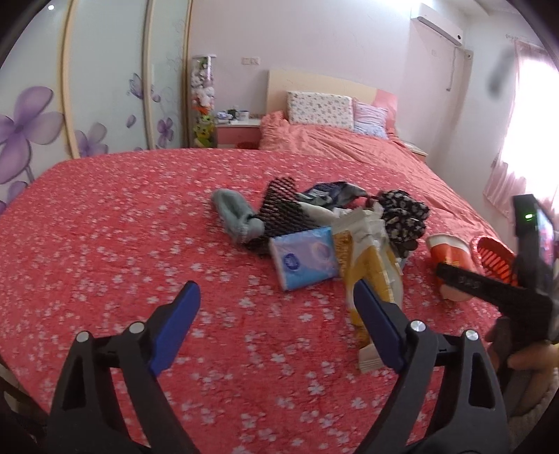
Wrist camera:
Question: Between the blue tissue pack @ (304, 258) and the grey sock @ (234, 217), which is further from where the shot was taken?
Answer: the grey sock

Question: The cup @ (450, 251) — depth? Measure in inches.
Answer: 7.8 in

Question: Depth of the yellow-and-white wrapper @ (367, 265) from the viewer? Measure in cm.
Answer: 16.1 cm

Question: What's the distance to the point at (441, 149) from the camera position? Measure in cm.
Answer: 224.5 cm

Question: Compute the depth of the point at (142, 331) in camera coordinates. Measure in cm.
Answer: 6.3 cm

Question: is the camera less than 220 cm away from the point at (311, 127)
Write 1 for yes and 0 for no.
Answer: 1

